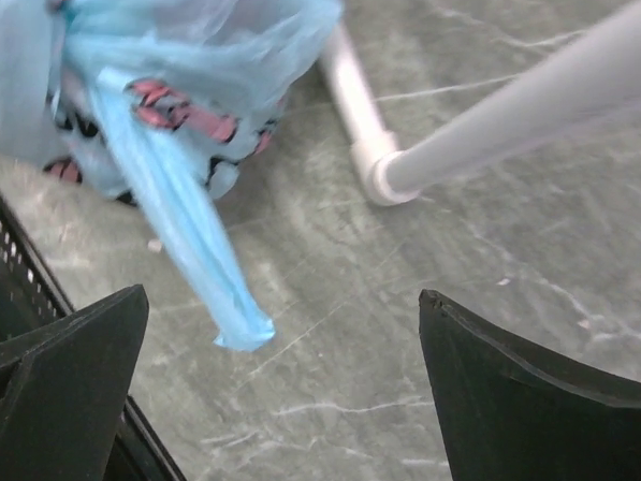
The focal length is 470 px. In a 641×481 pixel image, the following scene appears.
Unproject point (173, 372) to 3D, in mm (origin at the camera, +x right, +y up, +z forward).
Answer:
(-106, -95, 331)

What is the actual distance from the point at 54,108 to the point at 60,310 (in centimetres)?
16.6

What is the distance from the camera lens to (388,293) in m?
0.35

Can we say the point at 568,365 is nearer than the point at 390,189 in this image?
Yes

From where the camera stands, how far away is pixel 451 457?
0.394 ft

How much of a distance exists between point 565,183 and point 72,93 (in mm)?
351

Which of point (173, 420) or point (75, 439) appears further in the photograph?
point (173, 420)

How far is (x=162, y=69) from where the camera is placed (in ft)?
0.73

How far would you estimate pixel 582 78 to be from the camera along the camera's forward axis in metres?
0.13

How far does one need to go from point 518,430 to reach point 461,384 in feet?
0.09

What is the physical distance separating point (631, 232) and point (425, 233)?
170mm

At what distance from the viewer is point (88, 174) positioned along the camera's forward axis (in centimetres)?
23.9

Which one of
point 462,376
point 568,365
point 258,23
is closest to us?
point 568,365

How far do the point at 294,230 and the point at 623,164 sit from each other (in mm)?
269

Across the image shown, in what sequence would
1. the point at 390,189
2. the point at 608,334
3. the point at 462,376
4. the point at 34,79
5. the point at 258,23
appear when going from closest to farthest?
the point at 462,376
the point at 34,79
the point at 258,23
the point at 390,189
the point at 608,334

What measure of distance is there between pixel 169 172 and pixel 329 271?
0.513ft

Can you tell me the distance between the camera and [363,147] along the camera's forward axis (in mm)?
328

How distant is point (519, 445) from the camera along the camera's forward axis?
8.3cm

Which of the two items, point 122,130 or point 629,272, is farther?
point 629,272

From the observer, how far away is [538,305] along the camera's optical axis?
0.37 metres

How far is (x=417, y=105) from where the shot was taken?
36.1 centimetres

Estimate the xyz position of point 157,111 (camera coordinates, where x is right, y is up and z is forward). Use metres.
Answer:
(-0.080, 0.064, 0.224)

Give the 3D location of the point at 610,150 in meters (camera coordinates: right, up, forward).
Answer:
(0.231, 0.072, 0.381)
